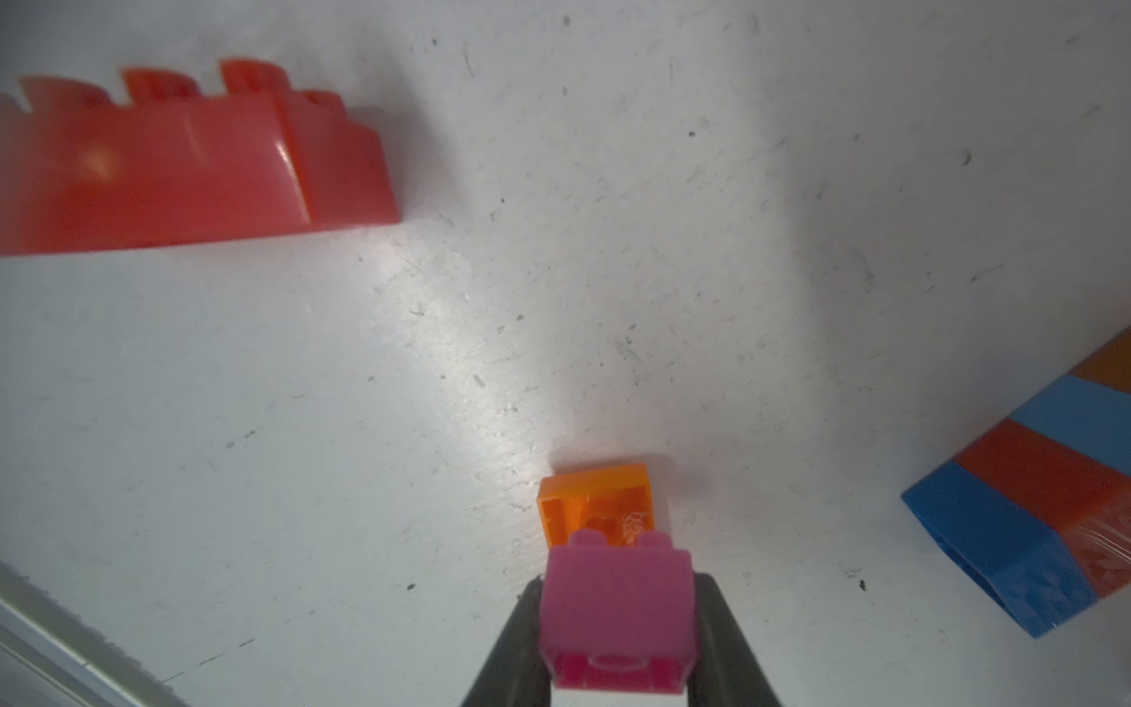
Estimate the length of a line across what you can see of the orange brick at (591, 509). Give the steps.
True span ~ 3.2 cm
Edges: (540, 517), (652, 500)
Span in pixels = sqrt((652 - 540)**2 + (517 - 500)**2) = 113 px
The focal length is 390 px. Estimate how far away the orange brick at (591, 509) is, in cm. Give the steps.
Depth = focal length * true span / span in pixels = 390 * 3.2 / 113 = 11.0 cm
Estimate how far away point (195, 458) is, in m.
0.112
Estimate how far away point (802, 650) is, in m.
0.149
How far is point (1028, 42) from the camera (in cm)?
8.9
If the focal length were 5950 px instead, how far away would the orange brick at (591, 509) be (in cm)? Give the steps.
Depth = focal length * true span / span in pixels = 5950 * 3.2 / 113 = 168.5 cm
